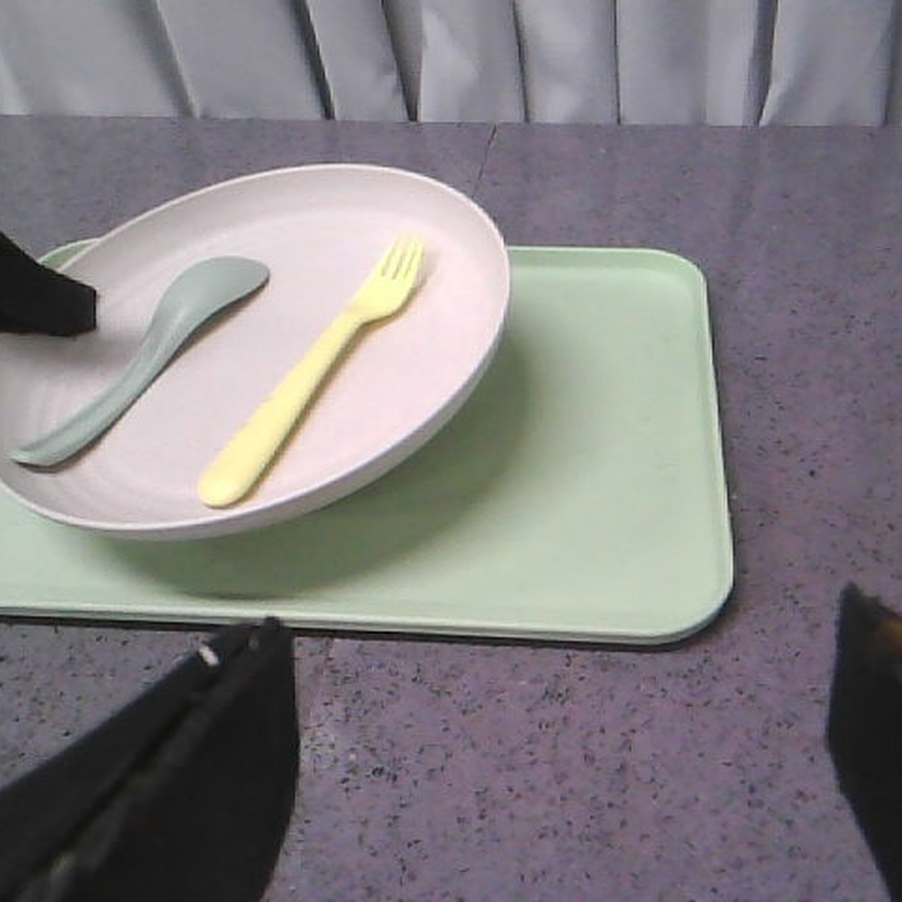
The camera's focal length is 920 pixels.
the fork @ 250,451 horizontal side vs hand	left
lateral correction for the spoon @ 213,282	left
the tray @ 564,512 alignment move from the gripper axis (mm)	6 to the right, 97 down
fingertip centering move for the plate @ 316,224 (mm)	123 to the left, 1 up
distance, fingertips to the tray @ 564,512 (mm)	269
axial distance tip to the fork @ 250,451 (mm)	267
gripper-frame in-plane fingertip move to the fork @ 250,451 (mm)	127 to the left, 76 down
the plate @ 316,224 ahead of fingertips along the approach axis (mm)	396
